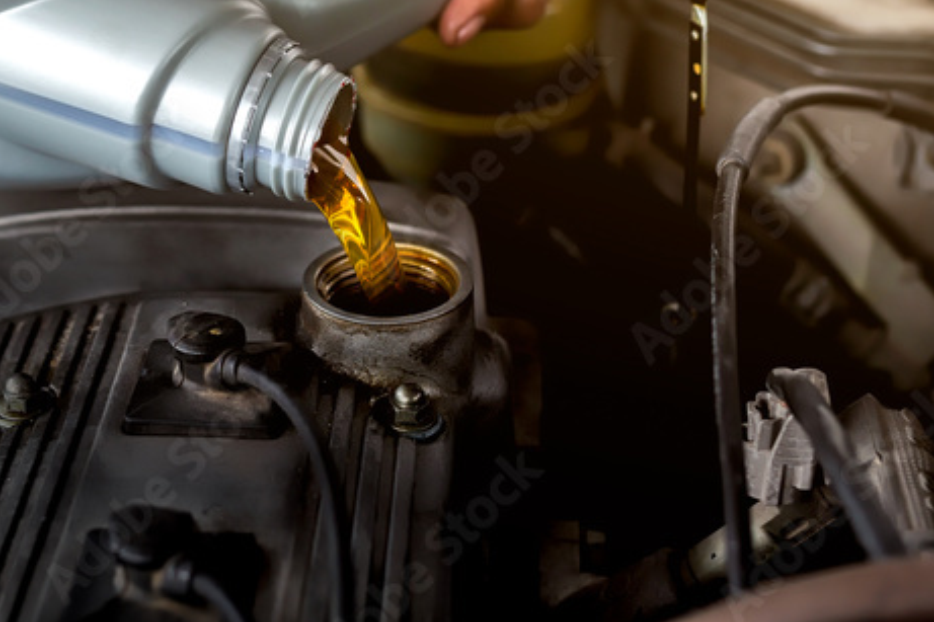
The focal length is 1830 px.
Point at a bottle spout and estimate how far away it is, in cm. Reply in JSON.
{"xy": [286, 120], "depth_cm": 51.4}
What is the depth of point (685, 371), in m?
0.708
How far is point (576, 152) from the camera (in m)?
0.847
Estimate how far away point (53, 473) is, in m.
0.537
